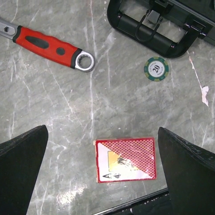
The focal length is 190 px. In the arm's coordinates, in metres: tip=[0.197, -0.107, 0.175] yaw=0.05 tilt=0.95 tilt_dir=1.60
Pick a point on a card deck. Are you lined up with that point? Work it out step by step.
Card deck: pixel (125, 159)
Where the gripper would land, going straight down: (103, 125)
Gap right in the picture ≈ 0.035 m
Gap up in the picture ≈ -0.051 m
Picture right, in the arm's axes = (cos(yaw), sin(yaw)) = (cos(0.05), sin(0.05)) = (0.999, 0.050)
Picture up, in the arm's axes = (-sin(yaw), cos(yaw)) = (-0.050, 0.999)
Move = gap right × picture right + gap up × picture up = 0.035 × (0.999, 0.050) + (-0.051) × (-0.050, 0.999) = (0.038, -0.049) m
Target = tip + move = (0.197, -0.107) + (0.038, -0.049) = (0.235, -0.156) m
Length of the move = √(0.038² + (-0.049)²) = 0.062 m
Lined up (within 0.02 m)? 0.062 ≥ 0.02, so no
